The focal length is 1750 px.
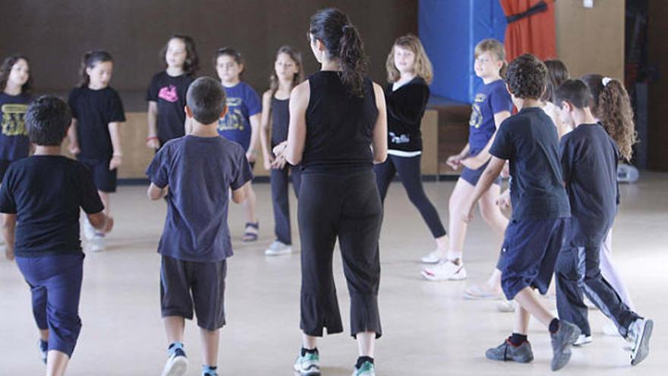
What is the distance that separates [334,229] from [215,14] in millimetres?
15651

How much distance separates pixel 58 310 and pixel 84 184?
0.45 meters

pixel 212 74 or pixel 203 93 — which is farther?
pixel 212 74

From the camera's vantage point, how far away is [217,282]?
6469 mm

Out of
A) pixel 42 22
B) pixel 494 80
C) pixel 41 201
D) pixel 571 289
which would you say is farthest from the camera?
pixel 42 22

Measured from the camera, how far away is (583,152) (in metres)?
7.15

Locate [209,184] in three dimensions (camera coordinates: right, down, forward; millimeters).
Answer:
(-457, -14, 6402)

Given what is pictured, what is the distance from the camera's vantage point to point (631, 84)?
1896 cm

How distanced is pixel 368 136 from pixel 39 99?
1.20 metres

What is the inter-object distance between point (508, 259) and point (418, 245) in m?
4.44

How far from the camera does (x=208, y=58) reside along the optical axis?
71.5 feet

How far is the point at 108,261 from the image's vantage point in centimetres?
1056

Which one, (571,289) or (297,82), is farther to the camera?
(297,82)

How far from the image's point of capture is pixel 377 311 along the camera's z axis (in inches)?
261

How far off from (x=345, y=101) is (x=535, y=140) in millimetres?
930

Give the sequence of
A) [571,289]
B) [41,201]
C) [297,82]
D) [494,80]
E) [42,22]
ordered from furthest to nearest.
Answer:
[42,22], [297,82], [494,80], [571,289], [41,201]

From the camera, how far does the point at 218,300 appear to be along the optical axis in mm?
6488

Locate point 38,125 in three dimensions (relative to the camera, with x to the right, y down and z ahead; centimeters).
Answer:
(-104, -22, 617)

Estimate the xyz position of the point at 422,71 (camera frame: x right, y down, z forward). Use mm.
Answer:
(494, -653, 9779)

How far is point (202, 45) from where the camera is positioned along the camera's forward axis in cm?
2183

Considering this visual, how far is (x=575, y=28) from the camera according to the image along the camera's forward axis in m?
15.7

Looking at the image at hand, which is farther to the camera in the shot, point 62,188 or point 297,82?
point 297,82

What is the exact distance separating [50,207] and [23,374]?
986 mm
